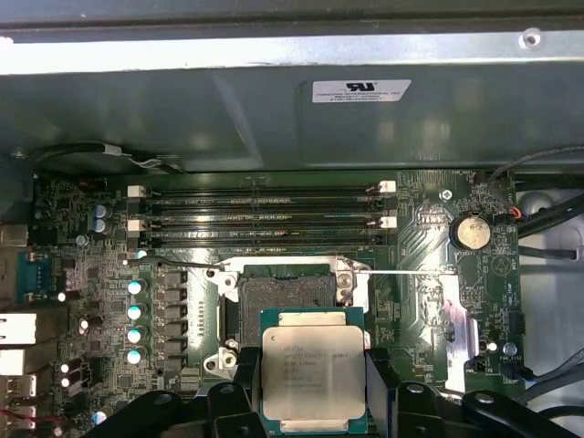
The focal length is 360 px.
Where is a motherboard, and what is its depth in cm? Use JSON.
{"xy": [412, 248], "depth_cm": 22.2}
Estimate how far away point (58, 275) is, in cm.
22.6
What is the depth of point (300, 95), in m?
0.119
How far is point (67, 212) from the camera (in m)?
0.229
